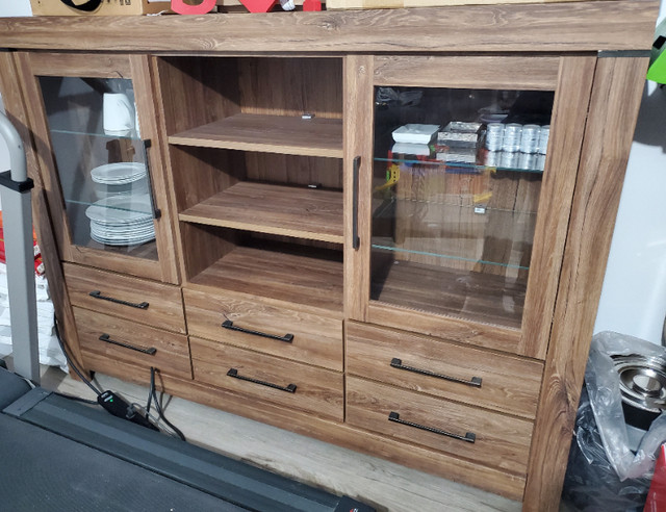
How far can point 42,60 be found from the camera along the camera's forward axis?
1658mm

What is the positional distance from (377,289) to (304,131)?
0.53m

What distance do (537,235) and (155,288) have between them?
4.13 ft

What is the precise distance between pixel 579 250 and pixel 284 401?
108 cm

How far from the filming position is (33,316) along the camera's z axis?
69.8 inches

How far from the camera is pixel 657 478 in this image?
52.4 inches

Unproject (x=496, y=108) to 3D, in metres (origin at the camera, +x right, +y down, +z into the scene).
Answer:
(0.39, -0.35, 1.28)

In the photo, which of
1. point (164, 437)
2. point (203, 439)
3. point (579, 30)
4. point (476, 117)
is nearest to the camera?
point (579, 30)

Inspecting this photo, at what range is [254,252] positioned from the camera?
6.64ft

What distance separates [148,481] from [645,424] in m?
1.38

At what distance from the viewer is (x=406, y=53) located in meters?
1.23

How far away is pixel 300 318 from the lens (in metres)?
1.67

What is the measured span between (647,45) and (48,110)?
67.9 inches

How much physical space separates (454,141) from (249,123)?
0.72 m

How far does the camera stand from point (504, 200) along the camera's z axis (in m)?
1.43

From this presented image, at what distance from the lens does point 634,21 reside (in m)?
1.01

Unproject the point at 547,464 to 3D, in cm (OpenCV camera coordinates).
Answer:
(60, 58, 149)

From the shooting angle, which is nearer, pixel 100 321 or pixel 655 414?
pixel 655 414

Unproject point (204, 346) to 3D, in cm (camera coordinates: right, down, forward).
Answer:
(-45, 32, 188)

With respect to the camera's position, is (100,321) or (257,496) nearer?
(257,496)

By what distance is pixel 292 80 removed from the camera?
70.4 inches

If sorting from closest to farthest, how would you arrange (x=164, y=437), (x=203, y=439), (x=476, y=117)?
1. (x=476, y=117)
2. (x=164, y=437)
3. (x=203, y=439)

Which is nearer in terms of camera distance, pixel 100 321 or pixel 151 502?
pixel 151 502
